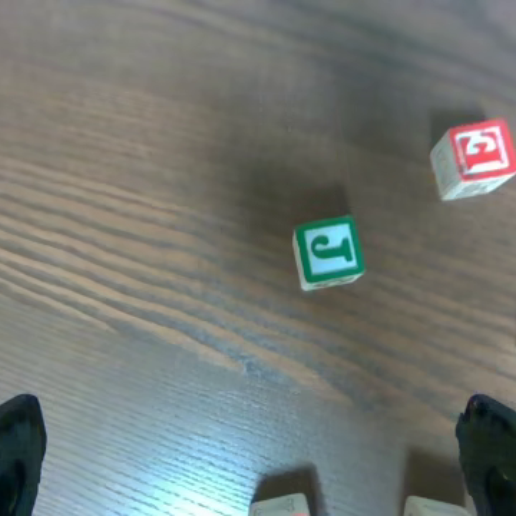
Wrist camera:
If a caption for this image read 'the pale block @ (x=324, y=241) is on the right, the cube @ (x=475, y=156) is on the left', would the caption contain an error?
yes
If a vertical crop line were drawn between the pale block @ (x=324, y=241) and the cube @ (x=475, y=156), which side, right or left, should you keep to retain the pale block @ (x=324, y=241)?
left
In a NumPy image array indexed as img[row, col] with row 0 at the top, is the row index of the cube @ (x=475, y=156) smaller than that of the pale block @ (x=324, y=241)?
yes
